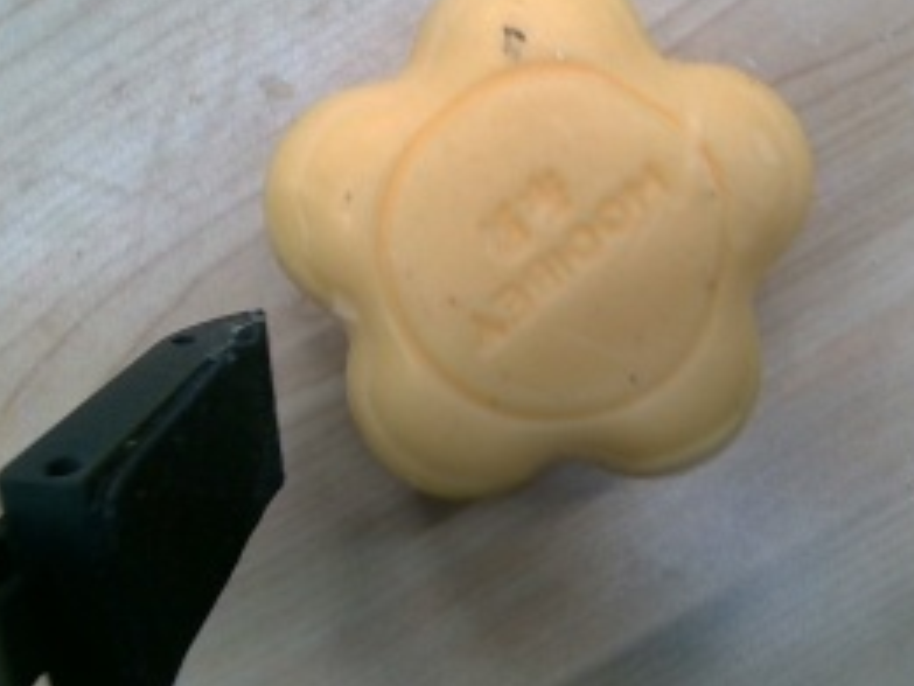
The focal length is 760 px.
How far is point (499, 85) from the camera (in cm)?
7.7
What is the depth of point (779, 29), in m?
0.113
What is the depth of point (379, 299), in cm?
8.1
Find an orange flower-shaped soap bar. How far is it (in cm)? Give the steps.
Pixel: (537, 201)
Opposite edges: (357, 421), (742, 74)
Size in the image = √((742 − 357)² + (421 − 74)²) = 518 px
True size ≈ 5.8 cm
Depth = focal length × true size / size in the image = 760 × 5.8 / 518 = 8.5 cm
